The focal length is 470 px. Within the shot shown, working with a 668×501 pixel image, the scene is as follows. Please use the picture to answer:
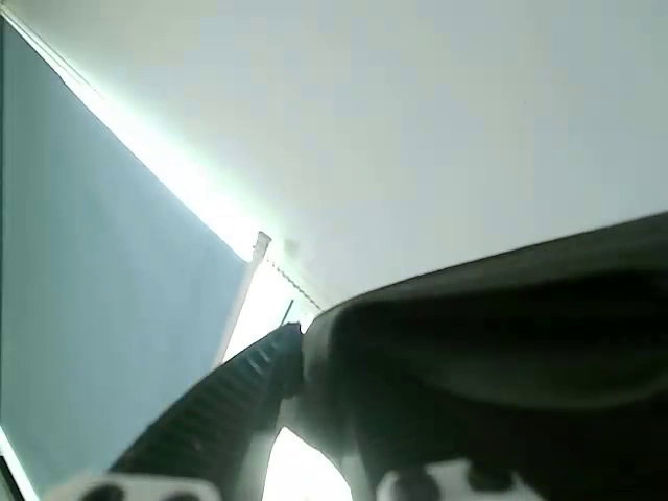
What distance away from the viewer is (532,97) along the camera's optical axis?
1.600 feet

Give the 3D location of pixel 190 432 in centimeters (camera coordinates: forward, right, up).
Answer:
(8.9, -2.7, -3.4)

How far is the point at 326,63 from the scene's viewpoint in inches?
23.45

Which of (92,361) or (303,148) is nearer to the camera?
(303,148)

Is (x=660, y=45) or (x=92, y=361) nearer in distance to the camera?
(x=660, y=45)

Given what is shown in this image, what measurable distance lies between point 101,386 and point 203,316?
40.4 centimetres

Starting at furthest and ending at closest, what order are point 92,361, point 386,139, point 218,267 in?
1. point 92,361
2. point 218,267
3. point 386,139

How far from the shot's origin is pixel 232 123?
689 mm

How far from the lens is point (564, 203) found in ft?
1.61

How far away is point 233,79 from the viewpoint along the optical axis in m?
0.67

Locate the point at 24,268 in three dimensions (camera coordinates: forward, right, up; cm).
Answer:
(111.5, -72.5, -4.1)

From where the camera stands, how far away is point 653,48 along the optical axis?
425 mm

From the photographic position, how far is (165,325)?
34.92 inches

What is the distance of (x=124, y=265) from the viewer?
91.2 cm

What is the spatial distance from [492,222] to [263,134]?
336mm

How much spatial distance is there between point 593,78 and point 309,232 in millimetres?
383

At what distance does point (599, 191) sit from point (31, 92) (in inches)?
40.49

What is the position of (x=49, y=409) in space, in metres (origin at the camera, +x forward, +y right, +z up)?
(1.198, -0.716, -0.402)

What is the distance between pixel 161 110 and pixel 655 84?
655 millimetres

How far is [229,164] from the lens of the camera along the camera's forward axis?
711mm

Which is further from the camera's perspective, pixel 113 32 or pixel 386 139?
pixel 113 32

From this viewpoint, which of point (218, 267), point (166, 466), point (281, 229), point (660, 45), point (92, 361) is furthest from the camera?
point (92, 361)

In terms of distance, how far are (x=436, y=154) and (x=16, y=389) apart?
1312 mm
